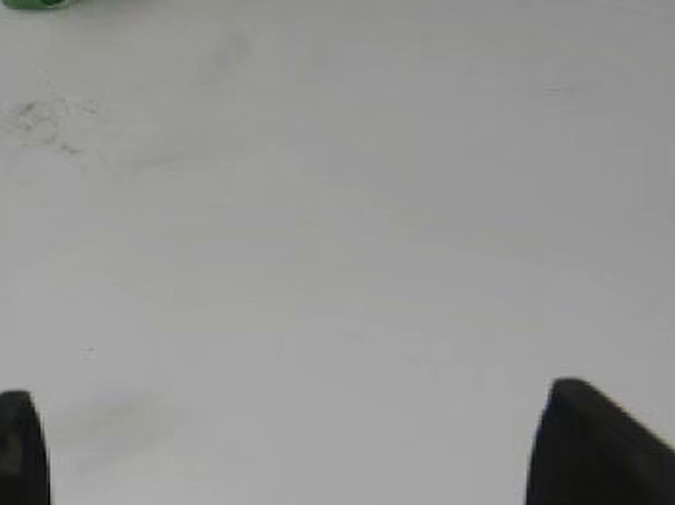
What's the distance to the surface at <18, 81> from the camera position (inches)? 19.6 inches
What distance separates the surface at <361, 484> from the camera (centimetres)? 36.0 centimetres
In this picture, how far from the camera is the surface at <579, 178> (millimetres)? 446 millimetres
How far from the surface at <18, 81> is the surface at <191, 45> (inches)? 3.7 inches
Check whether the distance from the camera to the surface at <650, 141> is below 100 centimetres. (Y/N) Y
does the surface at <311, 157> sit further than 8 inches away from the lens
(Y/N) Y
